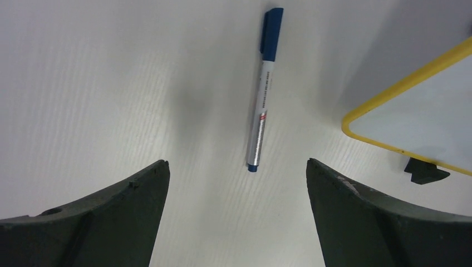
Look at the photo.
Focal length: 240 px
fingertips to the small black clip along approach axis: 0.035 metres
end effector lateral offset to the pen: right: 0.029 metres
lateral correction for the small black clip: right
